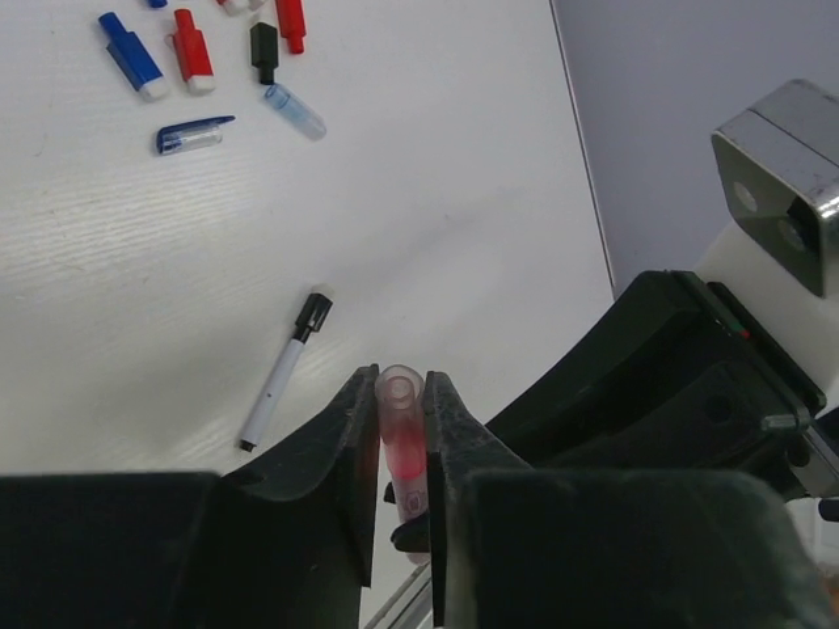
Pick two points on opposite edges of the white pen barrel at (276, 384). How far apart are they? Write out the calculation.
True size ≈ 6.6 cm
Edge pixels: (247, 443), (298, 341)
Size in the image = √((298 - 247)² + (443 - 341)²) = 114 px
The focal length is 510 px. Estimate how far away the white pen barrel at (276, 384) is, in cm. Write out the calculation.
Distance = focal length × true size / size in the image = 510 × 6.6 / 114 = 29.5 cm
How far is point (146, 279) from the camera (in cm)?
25.9
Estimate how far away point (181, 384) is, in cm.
27.0
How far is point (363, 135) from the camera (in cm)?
36.8
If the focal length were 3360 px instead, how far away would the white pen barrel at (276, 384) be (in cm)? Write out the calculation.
Distance = focal length × true size / size in the image = 3360 × 6.6 / 114 = 194.5 cm
